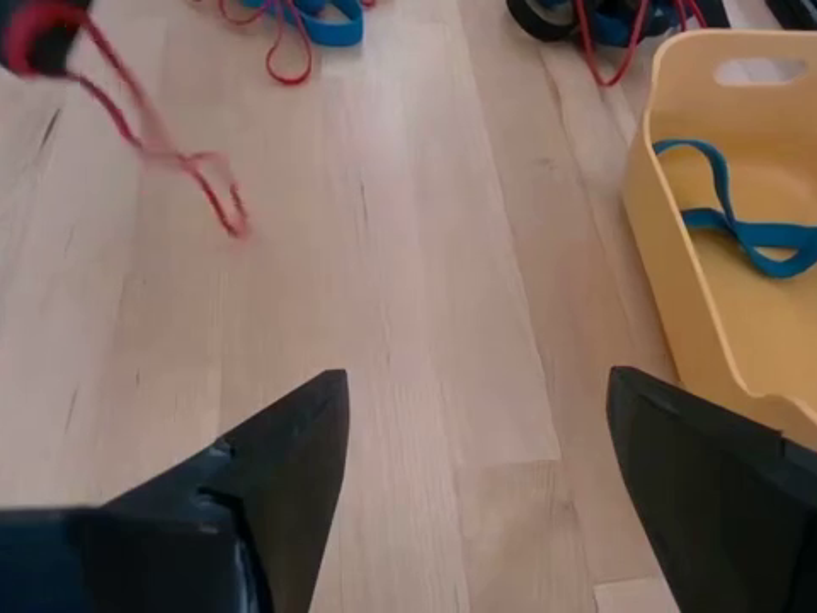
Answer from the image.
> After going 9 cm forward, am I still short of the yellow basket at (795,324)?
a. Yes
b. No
a
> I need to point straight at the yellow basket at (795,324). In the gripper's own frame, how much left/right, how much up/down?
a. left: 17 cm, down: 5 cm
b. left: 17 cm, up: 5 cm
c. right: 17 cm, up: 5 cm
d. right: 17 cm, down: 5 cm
d
